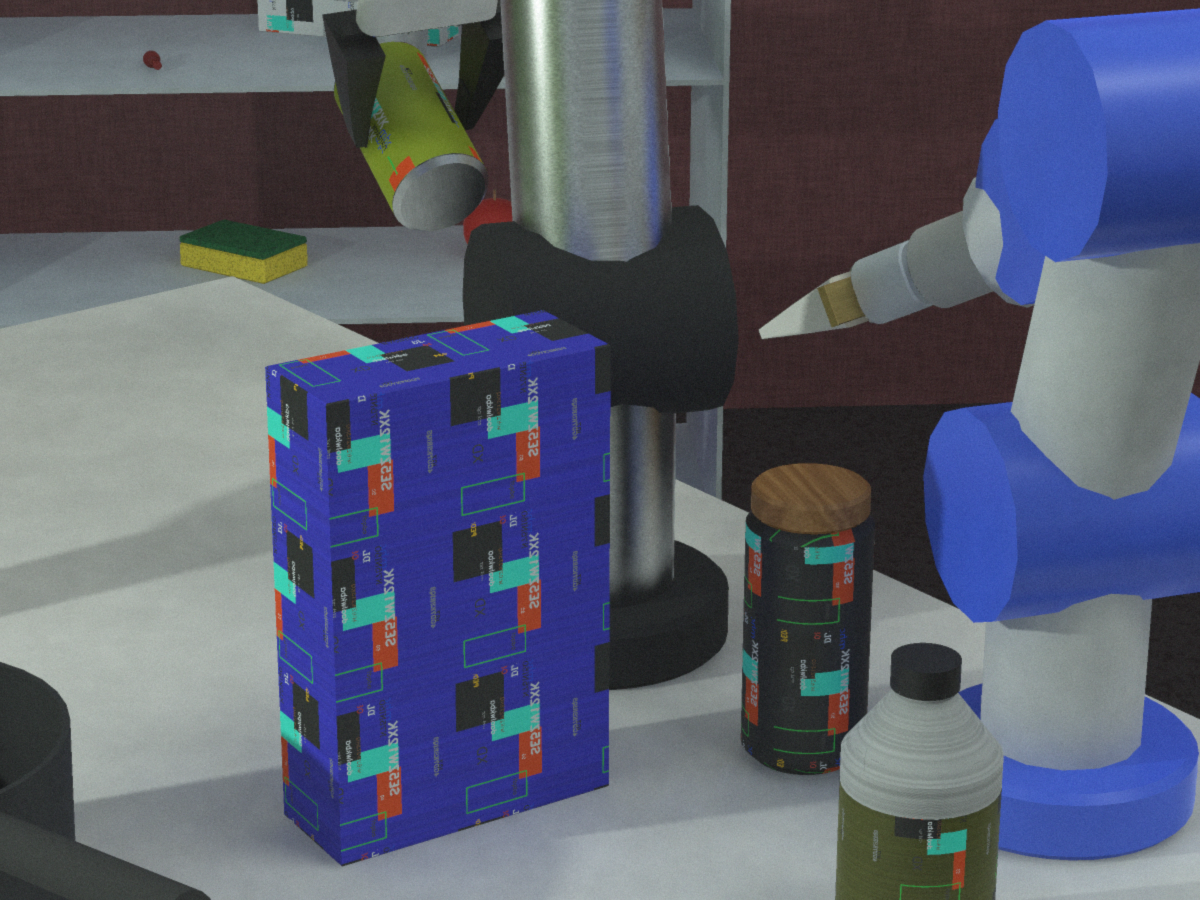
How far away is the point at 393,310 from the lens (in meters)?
2.701

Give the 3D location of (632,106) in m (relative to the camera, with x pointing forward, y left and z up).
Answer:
(1.467, -0.016, 0.174)

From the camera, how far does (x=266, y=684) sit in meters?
1.534

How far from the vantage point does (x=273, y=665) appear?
1.556 m

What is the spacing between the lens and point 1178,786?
4.491 feet

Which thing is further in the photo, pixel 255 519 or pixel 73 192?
pixel 73 192

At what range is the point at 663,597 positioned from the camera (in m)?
1.554

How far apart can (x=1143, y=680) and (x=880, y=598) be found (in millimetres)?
278

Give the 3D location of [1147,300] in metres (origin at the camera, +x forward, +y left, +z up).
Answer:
(1.248, -0.235, 0.064)

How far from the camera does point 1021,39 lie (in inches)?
48.80

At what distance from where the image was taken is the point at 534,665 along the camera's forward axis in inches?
54.31

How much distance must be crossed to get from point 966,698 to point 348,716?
318 mm

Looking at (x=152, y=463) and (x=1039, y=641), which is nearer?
(x=1039, y=641)

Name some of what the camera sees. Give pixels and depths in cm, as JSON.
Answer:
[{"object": "jar", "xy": [806, 615], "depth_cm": 140.3}, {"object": "bottle", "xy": [919, 789], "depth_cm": 121.6}]

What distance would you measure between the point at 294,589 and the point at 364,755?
0.083 meters

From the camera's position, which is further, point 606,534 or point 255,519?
point 255,519

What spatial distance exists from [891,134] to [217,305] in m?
1.649

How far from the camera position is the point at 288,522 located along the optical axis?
1.328 m
